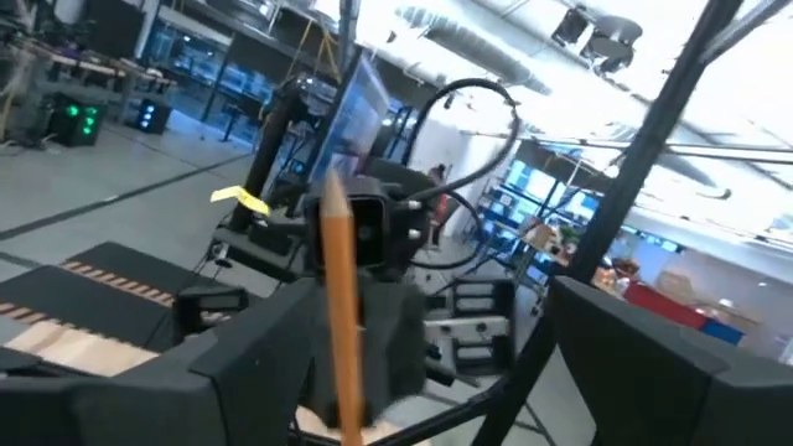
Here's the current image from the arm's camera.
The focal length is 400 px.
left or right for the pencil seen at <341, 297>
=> Left.
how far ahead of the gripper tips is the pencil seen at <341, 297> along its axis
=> 1.3 centimeters.
